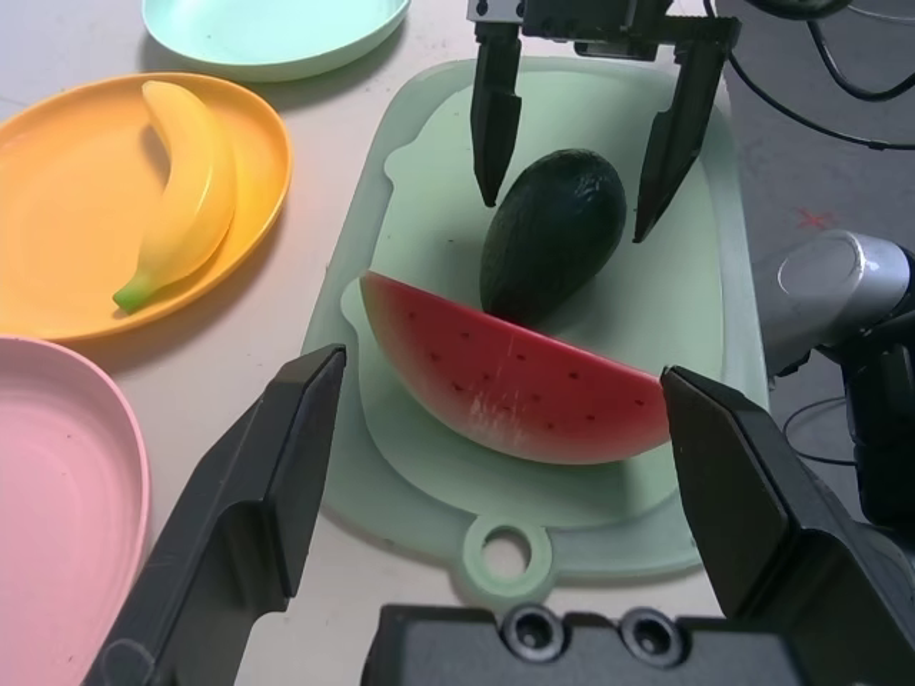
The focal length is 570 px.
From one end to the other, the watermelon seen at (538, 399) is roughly 0.11m.
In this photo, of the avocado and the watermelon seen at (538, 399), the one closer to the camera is the watermelon.
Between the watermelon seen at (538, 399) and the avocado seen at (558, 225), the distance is 0.08m.
